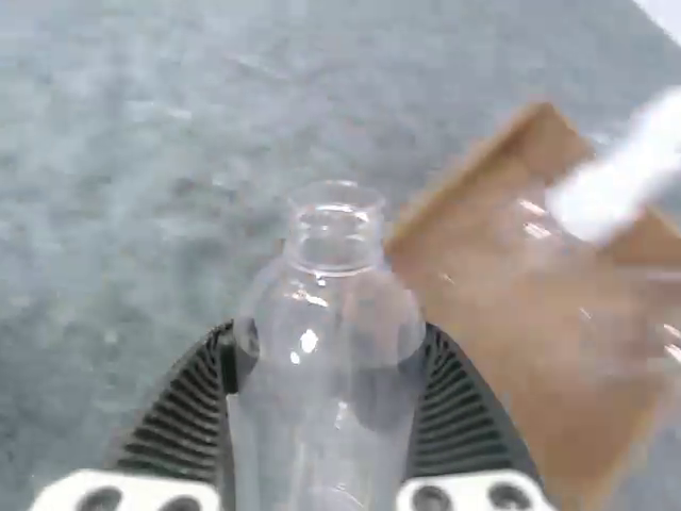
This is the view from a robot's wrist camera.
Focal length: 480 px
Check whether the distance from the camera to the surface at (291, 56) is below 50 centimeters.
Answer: yes
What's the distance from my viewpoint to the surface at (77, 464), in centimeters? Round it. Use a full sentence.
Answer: The distance from the camera to the surface at (77, 464) is 23 centimeters.
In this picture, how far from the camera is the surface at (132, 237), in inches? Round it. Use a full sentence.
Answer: The camera sees the surface at (132, 237) at a depth of 10 inches.
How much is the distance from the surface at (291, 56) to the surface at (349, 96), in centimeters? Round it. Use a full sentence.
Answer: The segment joining the surface at (291, 56) and the surface at (349, 96) has a length of 5 centimeters.
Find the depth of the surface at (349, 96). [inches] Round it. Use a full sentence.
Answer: The surface at (349, 96) appears at a camera distance of 13 inches.
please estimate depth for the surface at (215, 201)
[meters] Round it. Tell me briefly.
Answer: The depth of the surface at (215, 201) is 0.28 meters.
